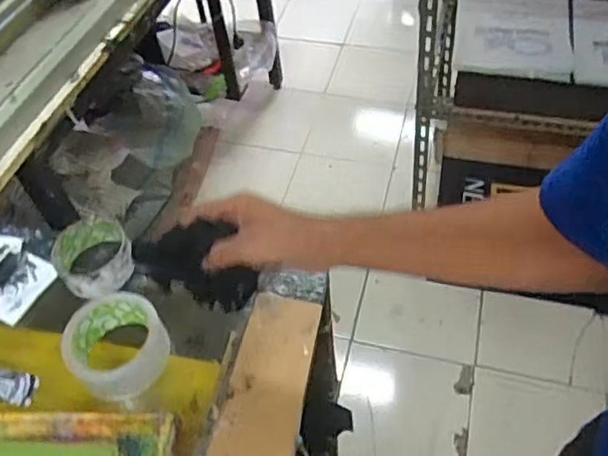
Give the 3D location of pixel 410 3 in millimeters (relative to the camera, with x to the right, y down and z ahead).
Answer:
(448, -942, 2409)

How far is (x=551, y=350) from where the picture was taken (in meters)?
1.381

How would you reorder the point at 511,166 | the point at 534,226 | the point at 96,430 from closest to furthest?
the point at 534,226, the point at 96,430, the point at 511,166

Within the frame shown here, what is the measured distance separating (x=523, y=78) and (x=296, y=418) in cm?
102.6

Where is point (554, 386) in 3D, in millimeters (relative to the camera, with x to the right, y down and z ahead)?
(559, 348, 1349)

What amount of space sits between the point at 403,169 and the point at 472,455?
2.717 ft

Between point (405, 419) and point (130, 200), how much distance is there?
88.7cm

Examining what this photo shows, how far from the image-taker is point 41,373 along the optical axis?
27.60 inches

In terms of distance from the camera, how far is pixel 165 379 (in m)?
0.669

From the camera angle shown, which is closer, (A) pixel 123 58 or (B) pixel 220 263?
(B) pixel 220 263

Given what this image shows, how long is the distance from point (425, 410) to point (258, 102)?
132.3cm

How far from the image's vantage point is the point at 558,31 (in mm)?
1369

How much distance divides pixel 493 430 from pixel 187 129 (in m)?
1.101

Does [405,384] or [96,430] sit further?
[405,384]

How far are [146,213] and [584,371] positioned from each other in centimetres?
117.5

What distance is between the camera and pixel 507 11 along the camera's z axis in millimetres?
1449

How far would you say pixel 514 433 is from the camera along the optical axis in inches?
51.87

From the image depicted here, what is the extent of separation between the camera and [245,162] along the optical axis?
1845 mm

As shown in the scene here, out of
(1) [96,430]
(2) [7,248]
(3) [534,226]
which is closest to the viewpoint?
(3) [534,226]

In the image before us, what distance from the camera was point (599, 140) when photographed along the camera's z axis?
32.7cm

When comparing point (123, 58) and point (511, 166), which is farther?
point (511, 166)

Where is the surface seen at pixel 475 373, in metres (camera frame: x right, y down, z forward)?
(0.397, 0.332, 1.401)

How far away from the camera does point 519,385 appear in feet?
4.494
